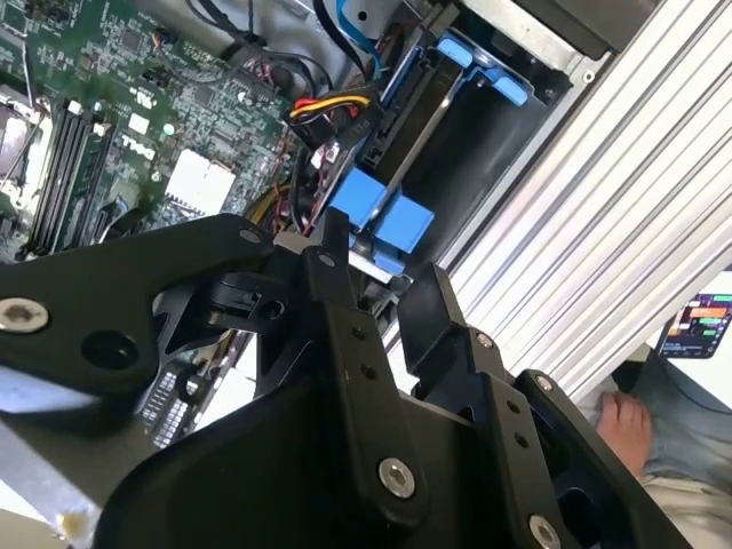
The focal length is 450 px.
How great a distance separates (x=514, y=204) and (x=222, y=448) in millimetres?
380

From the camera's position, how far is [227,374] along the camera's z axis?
0.912ft

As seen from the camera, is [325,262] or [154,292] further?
[325,262]

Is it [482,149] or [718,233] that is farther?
[718,233]

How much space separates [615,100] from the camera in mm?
361

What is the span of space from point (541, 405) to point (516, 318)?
364 millimetres

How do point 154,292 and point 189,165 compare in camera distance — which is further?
point 189,165

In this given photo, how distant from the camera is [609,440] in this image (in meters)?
0.72

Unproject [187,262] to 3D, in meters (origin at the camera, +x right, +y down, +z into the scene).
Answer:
(-0.035, -0.002, 0.089)

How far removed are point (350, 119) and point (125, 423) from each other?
0.16 metres

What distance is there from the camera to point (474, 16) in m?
0.19

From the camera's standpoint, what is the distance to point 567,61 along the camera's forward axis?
191mm

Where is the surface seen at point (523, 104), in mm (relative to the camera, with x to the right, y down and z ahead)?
(82, -88, 235)

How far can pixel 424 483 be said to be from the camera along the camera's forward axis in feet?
0.22

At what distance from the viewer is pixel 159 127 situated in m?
0.35

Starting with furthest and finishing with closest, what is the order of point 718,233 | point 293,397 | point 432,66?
point 718,233 → point 432,66 → point 293,397

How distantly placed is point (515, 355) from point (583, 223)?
152mm

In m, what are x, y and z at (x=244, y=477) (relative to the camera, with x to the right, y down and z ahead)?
(-0.017, 0.028, 0.062)

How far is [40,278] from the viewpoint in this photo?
0.07m

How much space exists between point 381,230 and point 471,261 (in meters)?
0.21

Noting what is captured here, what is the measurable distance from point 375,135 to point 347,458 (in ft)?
0.61

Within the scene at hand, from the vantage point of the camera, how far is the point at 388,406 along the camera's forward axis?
0.07m

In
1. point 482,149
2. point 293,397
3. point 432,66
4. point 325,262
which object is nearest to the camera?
point 293,397
